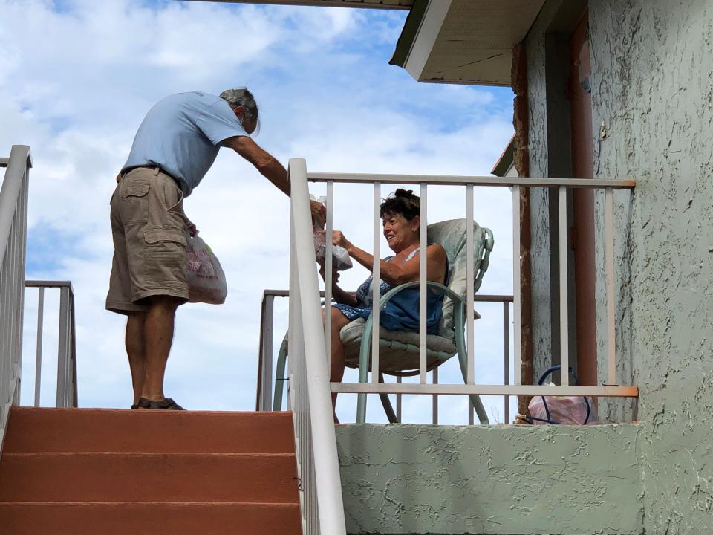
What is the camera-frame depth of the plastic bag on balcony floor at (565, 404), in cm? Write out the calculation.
Edge pixels: (527, 406), (594, 406)
Physical size parallel to the image plane ≈ 27.0 cm
Size in the image = 594 − 527 = 67 px
Focal length ≈ 1110 px
Distance = focal length × physical size / size in the image = 1110 × 27.0 / 67 = 447.3 cm
